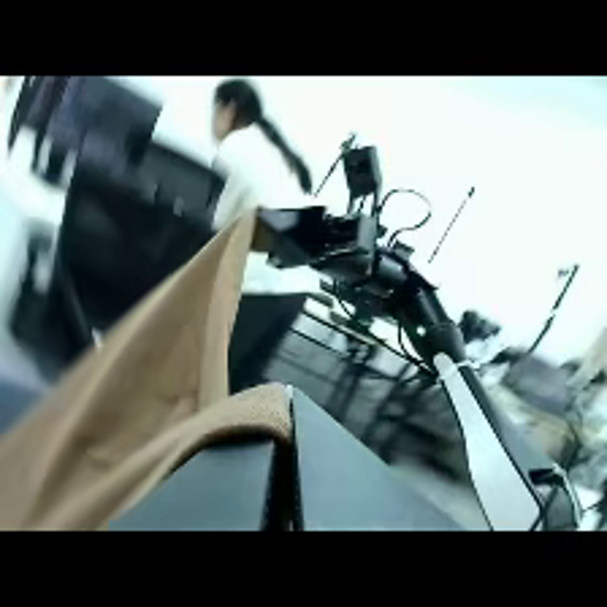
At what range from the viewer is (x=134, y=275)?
2.16 m

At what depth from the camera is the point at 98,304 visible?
2.17 metres

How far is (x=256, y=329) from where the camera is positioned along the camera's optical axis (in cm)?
227.6

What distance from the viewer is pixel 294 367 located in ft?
13.23

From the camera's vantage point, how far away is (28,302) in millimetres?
2073

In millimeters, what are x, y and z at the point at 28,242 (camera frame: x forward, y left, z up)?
(2069, 809, 227)

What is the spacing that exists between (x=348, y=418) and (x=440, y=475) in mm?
605

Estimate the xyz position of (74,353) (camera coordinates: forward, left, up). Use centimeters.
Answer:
(206.6, 66.1, -12.7)

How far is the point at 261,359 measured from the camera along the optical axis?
242.1cm

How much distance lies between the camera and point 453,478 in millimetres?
3575

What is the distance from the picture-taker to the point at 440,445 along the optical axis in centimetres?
390.7

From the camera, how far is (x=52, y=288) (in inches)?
81.49

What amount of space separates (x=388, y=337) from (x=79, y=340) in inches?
48.39

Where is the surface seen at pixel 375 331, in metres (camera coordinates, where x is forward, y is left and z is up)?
(2.657, -0.377, -0.074)

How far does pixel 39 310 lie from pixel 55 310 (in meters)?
0.05
